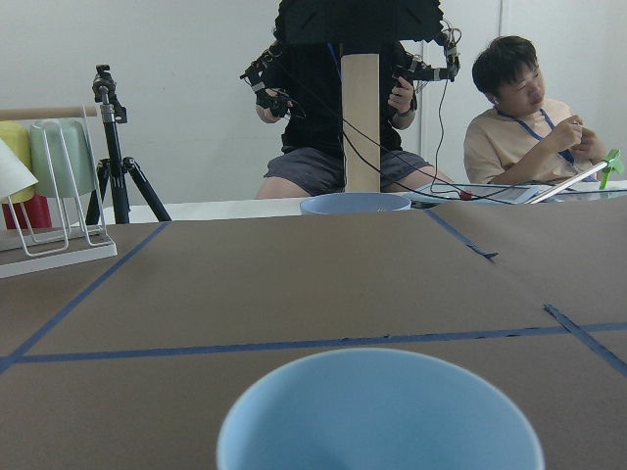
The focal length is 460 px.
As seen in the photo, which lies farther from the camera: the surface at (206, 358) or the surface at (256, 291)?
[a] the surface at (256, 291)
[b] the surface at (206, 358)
[a] the surface at (256, 291)

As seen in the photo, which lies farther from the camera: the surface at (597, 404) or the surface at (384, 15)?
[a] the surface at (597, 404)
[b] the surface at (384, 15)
[b] the surface at (384, 15)

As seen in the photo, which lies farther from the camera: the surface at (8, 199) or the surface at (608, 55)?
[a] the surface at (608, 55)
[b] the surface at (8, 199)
[a] the surface at (608, 55)

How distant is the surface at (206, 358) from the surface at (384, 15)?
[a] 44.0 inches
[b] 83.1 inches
[a] 44.0 inches

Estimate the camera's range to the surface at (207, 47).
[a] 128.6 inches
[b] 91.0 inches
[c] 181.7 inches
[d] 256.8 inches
[b] 91.0 inches

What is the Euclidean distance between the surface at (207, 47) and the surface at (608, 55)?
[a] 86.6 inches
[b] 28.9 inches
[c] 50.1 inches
[a] 86.6 inches

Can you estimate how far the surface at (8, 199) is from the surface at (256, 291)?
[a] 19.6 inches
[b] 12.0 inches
[b] 12.0 inches

